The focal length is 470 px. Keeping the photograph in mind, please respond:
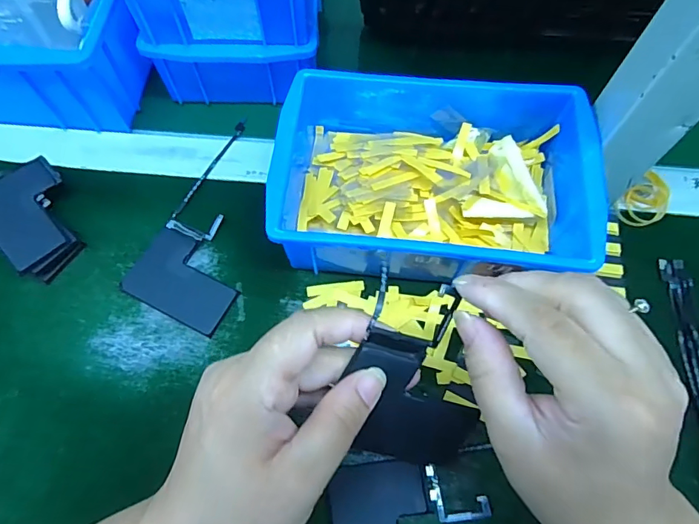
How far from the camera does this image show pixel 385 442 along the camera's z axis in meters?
0.281

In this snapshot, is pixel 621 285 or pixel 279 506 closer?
pixel 279 506

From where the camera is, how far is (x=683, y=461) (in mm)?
289

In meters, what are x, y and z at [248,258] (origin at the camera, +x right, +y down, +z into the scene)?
(-0.073, -0.003, 0.336)

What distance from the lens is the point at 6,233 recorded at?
31.8cm

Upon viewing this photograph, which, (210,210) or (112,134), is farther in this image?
(112,134)

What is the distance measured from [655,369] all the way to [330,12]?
1.588ft

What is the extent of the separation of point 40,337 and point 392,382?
250 mm

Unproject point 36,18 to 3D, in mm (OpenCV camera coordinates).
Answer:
(-241, -187, 355)

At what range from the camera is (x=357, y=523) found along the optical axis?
263 mm

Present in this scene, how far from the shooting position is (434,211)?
0.319m

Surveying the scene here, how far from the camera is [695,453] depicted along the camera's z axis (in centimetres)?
28.7

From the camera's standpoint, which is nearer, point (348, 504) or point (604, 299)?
point (604, 299)

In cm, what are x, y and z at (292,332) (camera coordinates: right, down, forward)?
(-2.2, 2.7, 18.1)

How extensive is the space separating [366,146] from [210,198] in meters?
0.123

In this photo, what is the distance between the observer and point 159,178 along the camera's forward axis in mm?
359

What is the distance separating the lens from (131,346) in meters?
0.307

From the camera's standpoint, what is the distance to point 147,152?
37.6 cm

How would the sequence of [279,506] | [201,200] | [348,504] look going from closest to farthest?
[279,506] → [348,504] → [201,200]

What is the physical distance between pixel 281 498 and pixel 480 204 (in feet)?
0.736

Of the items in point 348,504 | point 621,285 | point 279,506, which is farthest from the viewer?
point 621,285

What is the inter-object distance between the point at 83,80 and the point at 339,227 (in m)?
0.211

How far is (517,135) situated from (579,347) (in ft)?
0.775
